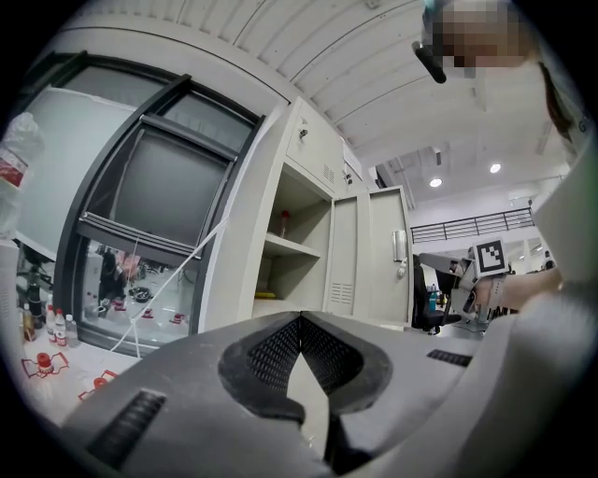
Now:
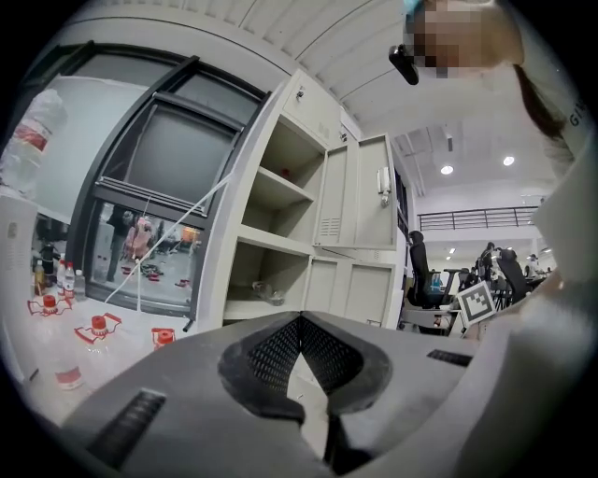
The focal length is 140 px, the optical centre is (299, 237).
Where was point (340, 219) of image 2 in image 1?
[353, 287]
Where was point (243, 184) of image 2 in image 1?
[249, 270]
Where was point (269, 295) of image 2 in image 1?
hidden
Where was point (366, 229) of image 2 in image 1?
[381, 300]
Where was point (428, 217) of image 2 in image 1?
[420, 230]
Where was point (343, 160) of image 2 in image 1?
[352, 213]
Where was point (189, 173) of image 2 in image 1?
[179, 208]
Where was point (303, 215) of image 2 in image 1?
[309, 270]
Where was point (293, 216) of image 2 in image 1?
[298, 268]
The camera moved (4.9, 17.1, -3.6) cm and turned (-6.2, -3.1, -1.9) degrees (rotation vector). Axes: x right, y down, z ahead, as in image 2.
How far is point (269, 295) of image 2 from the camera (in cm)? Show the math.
Same point in image 1: hidden, so can't triangulate
Estimated depth ≈ 52.2 cm
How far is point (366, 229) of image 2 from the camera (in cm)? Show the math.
Same point in image 1: (381, 300)
Lens distortion: too large to triangulate
Estimated depth ≈ 37.9 cm
